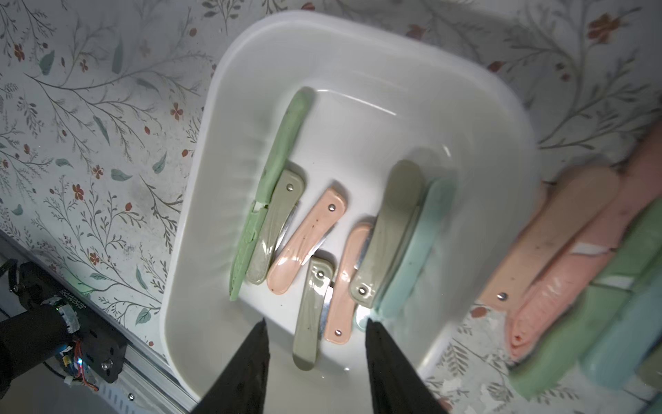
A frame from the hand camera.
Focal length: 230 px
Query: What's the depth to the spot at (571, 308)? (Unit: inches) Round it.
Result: I'd estimate 6 in.
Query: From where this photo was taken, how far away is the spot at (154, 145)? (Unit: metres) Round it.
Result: I'd say 0.23 m.
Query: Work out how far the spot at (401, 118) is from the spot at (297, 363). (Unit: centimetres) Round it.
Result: I get 20 cm.
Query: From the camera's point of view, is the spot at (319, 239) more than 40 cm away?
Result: No.
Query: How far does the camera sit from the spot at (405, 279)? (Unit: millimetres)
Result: It's about 157 mm away.
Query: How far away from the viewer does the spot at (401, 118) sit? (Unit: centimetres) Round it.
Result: Approximately 16 cm.
